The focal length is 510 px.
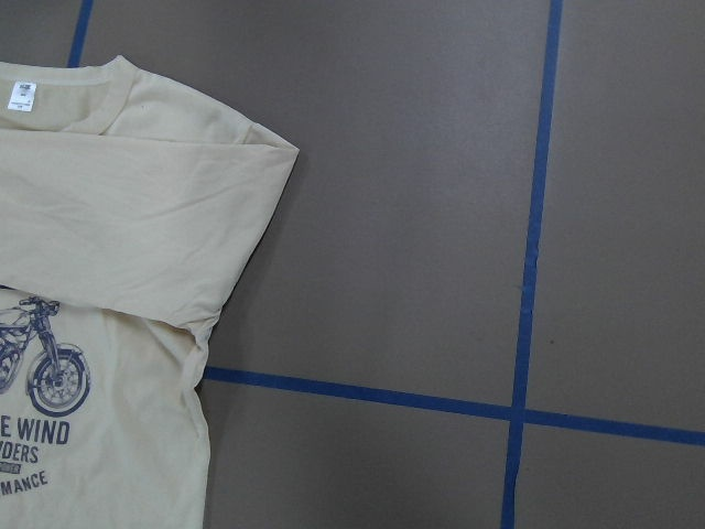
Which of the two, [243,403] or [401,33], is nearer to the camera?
[243,403]

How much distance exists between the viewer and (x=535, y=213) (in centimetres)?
40.0

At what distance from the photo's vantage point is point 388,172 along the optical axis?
41.0cm

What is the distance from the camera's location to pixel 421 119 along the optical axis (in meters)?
0.415

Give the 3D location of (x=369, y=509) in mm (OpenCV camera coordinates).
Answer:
(12, 182, 375)

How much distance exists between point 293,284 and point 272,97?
0.517 ft

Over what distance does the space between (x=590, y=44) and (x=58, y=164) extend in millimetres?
450

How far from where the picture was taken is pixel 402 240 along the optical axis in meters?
0.402

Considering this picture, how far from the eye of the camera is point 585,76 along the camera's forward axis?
41.4 cm

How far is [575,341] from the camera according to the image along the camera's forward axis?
386mm

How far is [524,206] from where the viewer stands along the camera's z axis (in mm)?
402

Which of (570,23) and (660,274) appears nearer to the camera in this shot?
(660,274)

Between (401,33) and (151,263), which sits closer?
(151,263)

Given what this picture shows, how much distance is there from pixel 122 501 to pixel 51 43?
1.258 ft

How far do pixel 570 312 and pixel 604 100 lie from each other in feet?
0.571

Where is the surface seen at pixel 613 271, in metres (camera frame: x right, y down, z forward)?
(0.199, 0.007, 0.392)

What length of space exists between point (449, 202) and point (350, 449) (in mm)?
205

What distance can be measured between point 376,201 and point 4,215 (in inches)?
11.98

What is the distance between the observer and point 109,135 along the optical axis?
0.424 metres

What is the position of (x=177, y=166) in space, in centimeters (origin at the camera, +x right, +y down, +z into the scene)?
(-14.4, -7.8, 41.6)

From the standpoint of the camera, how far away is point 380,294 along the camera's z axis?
0.397 metres
